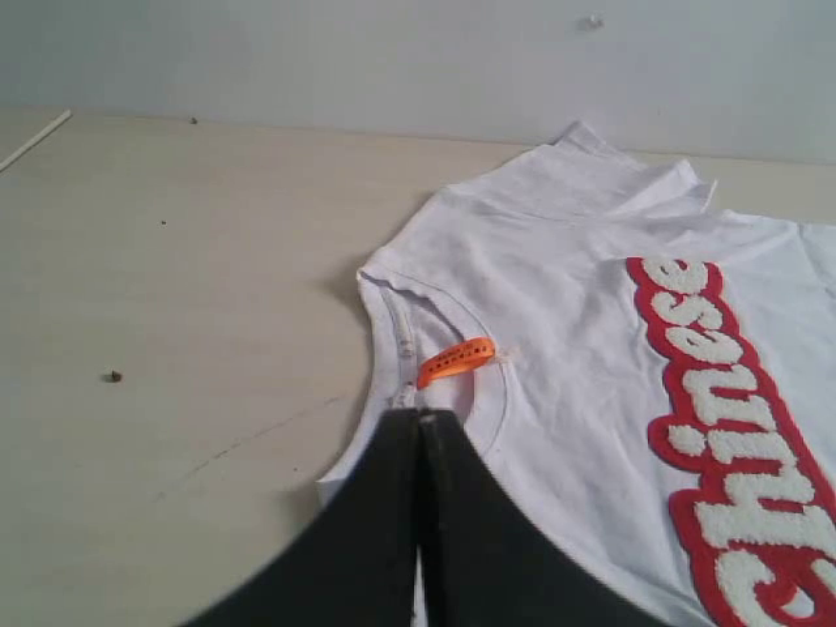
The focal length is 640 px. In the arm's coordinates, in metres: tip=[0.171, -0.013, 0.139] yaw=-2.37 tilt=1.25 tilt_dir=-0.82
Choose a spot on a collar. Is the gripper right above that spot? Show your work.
Collar: pixel (401, 324)
Where the gripper would land: below the image
Error right in the image ≈ 0.002 m
Error up in the image ≈ 0.234 m
Image right, in the arm's axes = (cos(yaw), sin(yaw)) = (cos(-2.37), sin(-2.37)) = (-0.717, -0.697)
Image up, in the arm's axes = (-sin(yaw), cos(yaw)) = (0.697, -0.717)
Move = error right · image right + error up · image up = 0.002 · (-0.717, -0.697) + 0.234 · (0.697, -0.717) = (0.162, -0.169) m
Target = tip + move = (0.171, -0.013) + (0.162, -0.169) = (0.333, -0.182) m
Length of the move = √(0.162² + (-0.169)²) = 0.234 m
Lined up (within 0.02 m)? 0.234 ≥ 0.02, so no
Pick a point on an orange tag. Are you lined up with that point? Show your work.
Orange tag: pixel (456, 359)
Where the gripper would land: below the image
Error right in the image ≈ 0.033 m
Error up in the image ≈ 0.187 m
Image right, in the arm's axes = (cos(yaw), sin(yaw)) = (cos(-2.37), sin(-2.37)) = (-0.717, -0.697)
Image up, in the arm's axes = (-sin(yaw), cos(yaw)) = (0.697, -0.717)
Move = error right · image right + error up · image up = 0.033 · (-0.717, -0.697) + 0.187 · (0.697, -0.717) = (0.107, -0.157) m
Target = tip + move = (0.171, -0.013) + (0.107, -0.157) = (0.278, -0.170) m
Length of the move = √(0.107² + (-0.157)²) = 0.190 m
Lined up (within 0.02 m)? 0.190 ≥ 0.02, so no
